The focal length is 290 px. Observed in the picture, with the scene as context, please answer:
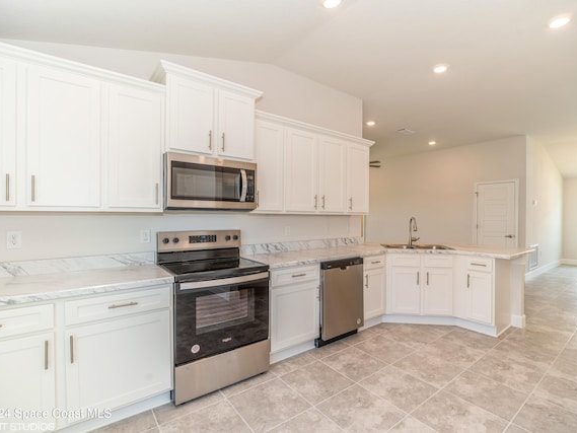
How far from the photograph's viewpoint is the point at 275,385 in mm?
2301

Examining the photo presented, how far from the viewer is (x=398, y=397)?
2.13 metres

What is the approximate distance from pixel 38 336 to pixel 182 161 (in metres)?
1.39

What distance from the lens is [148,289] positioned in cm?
196

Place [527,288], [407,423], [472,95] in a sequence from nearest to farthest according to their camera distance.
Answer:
1. [407,423]
2. [472,95]
3. [527,288]

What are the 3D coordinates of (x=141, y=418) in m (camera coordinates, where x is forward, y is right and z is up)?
(1.96, -0.97, -1.34)

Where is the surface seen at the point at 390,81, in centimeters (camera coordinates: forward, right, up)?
(345, 123, 162)

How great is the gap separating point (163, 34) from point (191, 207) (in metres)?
1.40

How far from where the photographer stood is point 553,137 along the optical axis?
18.1 ft

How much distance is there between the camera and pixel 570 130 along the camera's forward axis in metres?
5.09

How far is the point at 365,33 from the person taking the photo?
2.54 m

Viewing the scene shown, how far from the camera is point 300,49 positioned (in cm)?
287

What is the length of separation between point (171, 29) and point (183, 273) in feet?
6.22

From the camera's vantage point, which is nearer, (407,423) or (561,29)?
(407,423)

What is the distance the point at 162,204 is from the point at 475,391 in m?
2.80

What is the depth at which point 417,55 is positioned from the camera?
112 inches

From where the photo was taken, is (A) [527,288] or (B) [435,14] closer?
(B) [435,14]

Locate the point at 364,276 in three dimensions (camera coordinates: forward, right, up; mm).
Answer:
(3274, 868, -680)

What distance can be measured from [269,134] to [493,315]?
310cm

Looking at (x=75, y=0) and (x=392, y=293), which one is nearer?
(x=75, y=0)

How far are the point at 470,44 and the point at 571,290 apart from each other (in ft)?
17.1

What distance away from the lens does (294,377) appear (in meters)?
2.42

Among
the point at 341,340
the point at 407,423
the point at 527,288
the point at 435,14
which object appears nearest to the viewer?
the point at 407,423
